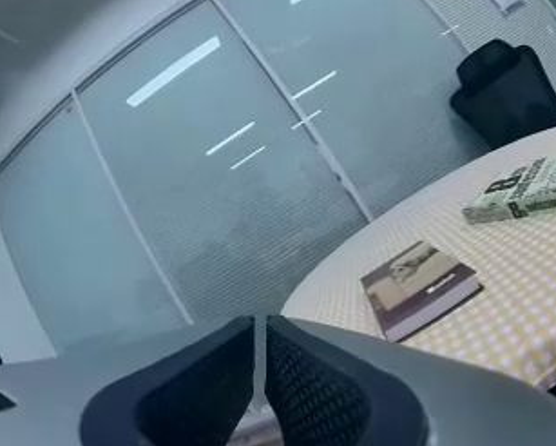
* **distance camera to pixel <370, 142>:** 1.3 m
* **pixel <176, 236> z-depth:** 1.4 m
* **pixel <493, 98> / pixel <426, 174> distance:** 0.5 m
